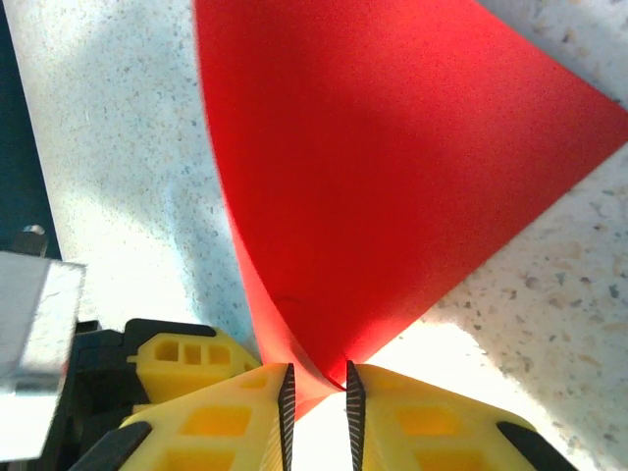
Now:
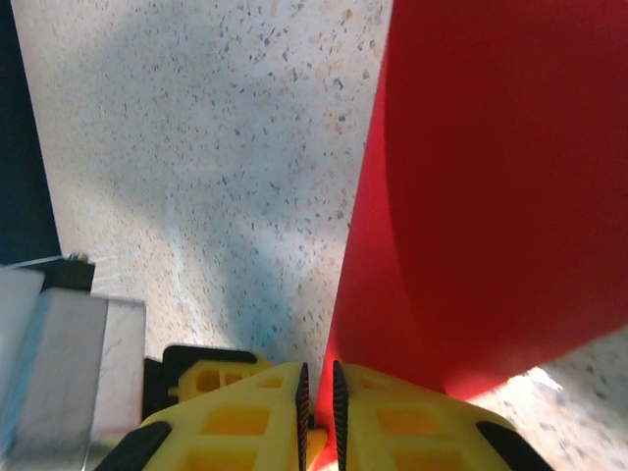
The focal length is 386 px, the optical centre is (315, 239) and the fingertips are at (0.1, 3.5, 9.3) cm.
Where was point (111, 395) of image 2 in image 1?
[42, 335]
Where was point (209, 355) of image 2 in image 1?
[169, 328]
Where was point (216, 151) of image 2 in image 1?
[179, 143]
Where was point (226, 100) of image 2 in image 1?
[183, 94]
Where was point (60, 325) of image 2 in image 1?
[2, 278]
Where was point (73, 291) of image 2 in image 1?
[21, 254]
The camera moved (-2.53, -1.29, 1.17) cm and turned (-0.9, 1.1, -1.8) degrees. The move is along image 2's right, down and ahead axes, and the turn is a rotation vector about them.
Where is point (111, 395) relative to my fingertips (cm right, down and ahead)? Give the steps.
Match in image 1: (42, 335)
Lens distortion: small
Corrected for the turn = (42, 335) rotated by (0.9, -1.1, 1.8) degrees = (29, 321)
Disparity in x = 29 - 111 = -82 px
Pixels from centre = 29 - 315 = -286 px
Depth = (focal length * move right - pixels from centre * move ahead) / disparity = (386 * (-2.53) - (-286) * 1.17) / (-82) = (-976.58 - (-334.62)) / (-82) = -641.96 / (-82) = 7.8 cm
Right of the camera = (x - centre x) * depth / focal length = (111 - 315) * 7.8 / 386 = -4.1 cm
Down from the camera = (y - centre y) * depth / focal length = (395 - 239) * 7.8 / 386 = 3.2 cm
Offset = (right, down, depth) - fingertips = (-4.1, 3.2, 7.8) - (0.1, 3.5, 9.3) = (-4.2, -0.3, -1.5) cm
Between the fingers? maybe
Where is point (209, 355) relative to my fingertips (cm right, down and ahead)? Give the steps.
Match in image 1: (169, 328)
Lens distortion: small
Corrected for the turn = (169, 328) rotated by (0.9, -1.1, 1.8) degrees = (158, 318)
Disparity in x = 158 - 209 = -51 px
Pixels from centre = 158 - 315 = -157 px
Depth = (focal length * move right - pixels from centre * move ahead) / disparity = (386 * (-2.53) - (-157) * 1.17) / (-51) = (-976.58 - (-183.69)) / (-51) = -792.89 / (-51) = 15.5 cm
Right of the camera = (x - centre x) * depth / focal length = (209 - 315) * 15.5 / 386 = -4.3 cm
Down from the camera = (y - centre y) * depth / focal length = (355 - 239) * 15.5 / 386 = 4.7 cm
Offset = (right, down, depth) - fingertips = (-4.3, 4.7, 15.5) - (0.1, 3.5, 9.3) = (-4.4, 1.2, 6.2) cm
Between the fingers? no
